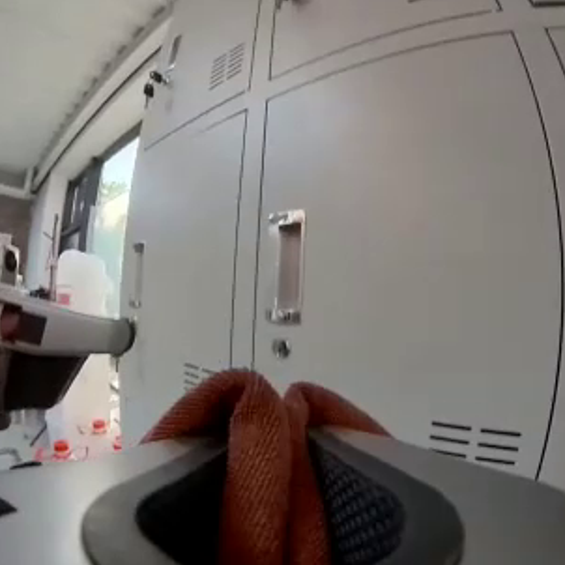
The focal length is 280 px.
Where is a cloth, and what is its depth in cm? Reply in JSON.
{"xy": [260, 509], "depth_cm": 7.0}
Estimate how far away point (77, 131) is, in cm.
219.4
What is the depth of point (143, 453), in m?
0.073
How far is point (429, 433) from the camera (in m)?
0.187
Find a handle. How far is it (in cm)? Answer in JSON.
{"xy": [285, 223], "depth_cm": 27.5}
